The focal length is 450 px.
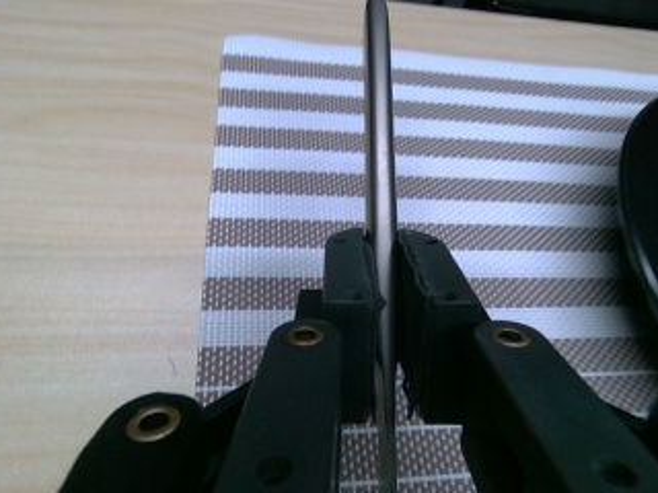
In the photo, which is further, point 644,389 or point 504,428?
point 644,389

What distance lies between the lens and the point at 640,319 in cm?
14.9

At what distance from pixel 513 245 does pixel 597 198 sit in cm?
5.1

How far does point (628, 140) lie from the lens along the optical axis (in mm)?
159

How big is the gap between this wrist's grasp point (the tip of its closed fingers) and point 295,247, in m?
0.045

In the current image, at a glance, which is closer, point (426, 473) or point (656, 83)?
point (426, 473)

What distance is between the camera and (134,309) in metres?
0.133

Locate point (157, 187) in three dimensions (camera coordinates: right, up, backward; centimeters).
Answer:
(-6.0, 2.0, -15.7)

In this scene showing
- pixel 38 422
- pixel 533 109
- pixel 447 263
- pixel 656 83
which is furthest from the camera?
pixel 656 83

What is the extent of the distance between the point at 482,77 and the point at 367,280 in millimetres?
172

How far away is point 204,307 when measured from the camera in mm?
135

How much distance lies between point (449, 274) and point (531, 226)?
0.096 m

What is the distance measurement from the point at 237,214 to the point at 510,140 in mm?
123

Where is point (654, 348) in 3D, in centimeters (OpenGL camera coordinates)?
(10.9, -3.4, -14.4)

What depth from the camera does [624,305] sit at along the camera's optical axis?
0.152 meters

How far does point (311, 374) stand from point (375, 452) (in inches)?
2.31

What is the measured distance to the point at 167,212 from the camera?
15.2cm

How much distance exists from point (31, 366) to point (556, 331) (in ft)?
0.509

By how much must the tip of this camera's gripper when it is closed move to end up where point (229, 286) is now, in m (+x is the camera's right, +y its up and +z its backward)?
(-0.045, -0.005, -0.026)

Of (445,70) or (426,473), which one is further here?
(445,70)

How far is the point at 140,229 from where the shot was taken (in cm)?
14.8

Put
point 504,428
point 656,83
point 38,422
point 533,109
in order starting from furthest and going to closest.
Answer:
1. point 656,83
2. point 533,109
3. point 38,422
4. point 504,428

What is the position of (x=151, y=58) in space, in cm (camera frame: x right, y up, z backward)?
(-7.6, 8.1, -19.4)

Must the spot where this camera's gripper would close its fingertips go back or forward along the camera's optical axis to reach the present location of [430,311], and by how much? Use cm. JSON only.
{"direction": "back", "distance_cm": 3.4}

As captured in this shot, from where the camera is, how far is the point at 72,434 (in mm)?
113

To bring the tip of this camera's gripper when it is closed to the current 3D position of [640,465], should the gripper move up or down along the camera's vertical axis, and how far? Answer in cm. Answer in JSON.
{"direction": "down", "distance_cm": 1.6}

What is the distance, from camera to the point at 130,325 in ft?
0.426
